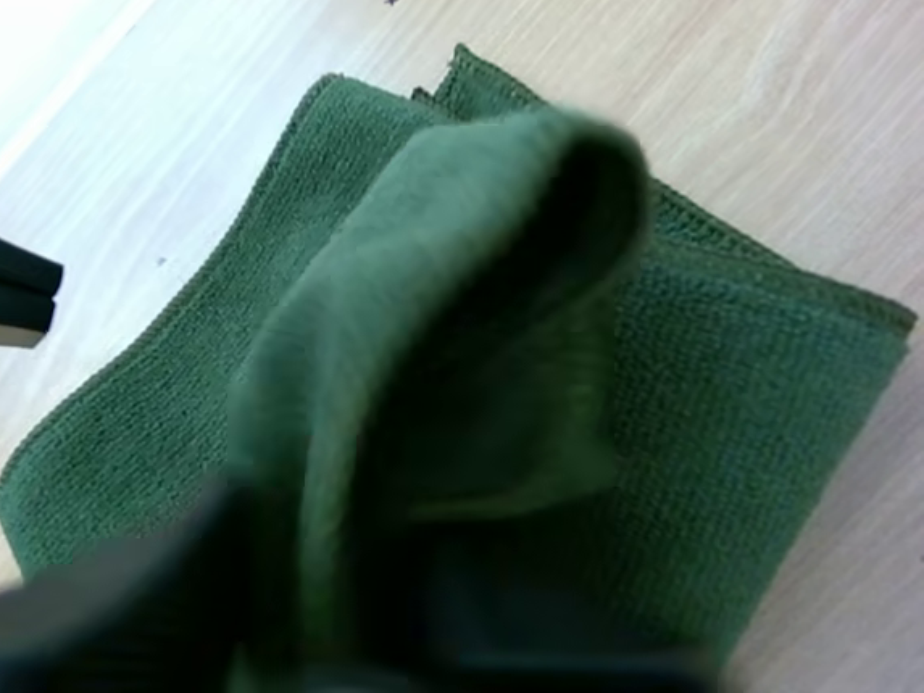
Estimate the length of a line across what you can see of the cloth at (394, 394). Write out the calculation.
Actual span: about 16.3 cm
Edges: (194, 278), (756, 605)
Span in the image = sqrt((756 - 194)^2 + (605 - 278)^2) = 650 px
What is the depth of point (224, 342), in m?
0.177
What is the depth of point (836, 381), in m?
0.121
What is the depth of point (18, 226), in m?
0.253
